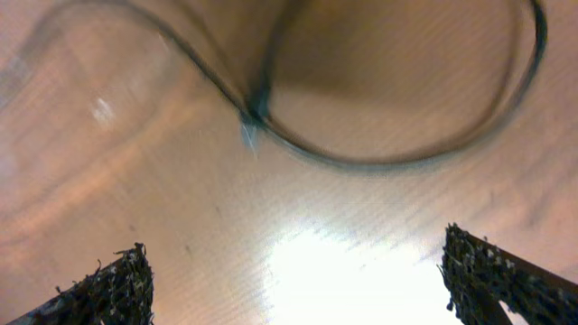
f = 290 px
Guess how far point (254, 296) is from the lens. 211 mm
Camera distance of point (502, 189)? 181 mm
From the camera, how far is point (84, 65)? 202 mm
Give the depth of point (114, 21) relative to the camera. 195 mm
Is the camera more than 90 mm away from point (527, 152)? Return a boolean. true
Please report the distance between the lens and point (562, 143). 174 mm
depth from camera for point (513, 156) 178 mm
